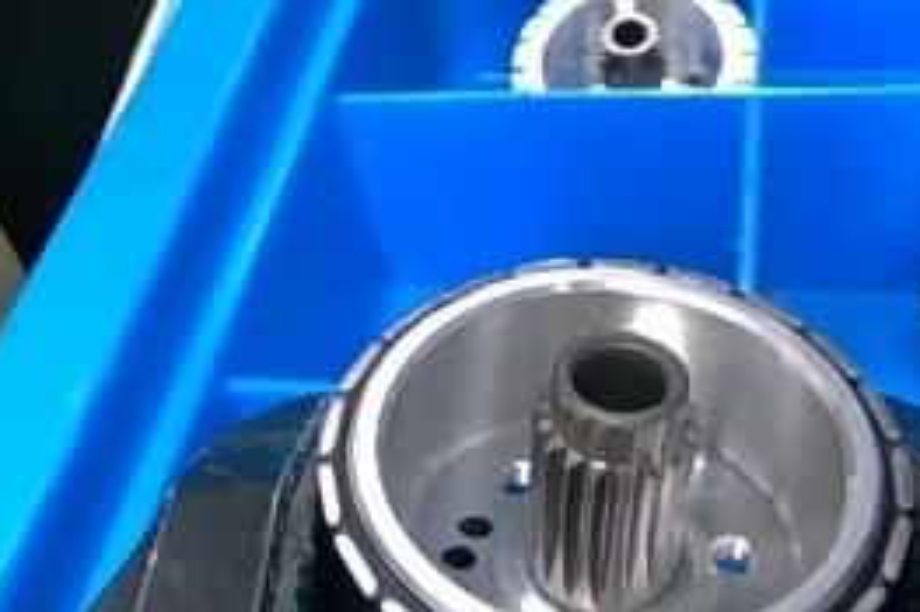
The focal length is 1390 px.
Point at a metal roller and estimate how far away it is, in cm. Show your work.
Pixel: (620, 498)
Opposite edges: (330, 570), (897, 570)
Size in the image = 897 - 330 = 567 px
Real size ≈ 3.2 cm
Distance = focal length · real size / size in the image = 1390 · 3.2 / 567 = 7.8 cm
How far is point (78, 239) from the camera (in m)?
0.138
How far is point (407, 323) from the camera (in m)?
0.091
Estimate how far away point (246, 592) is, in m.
0.072
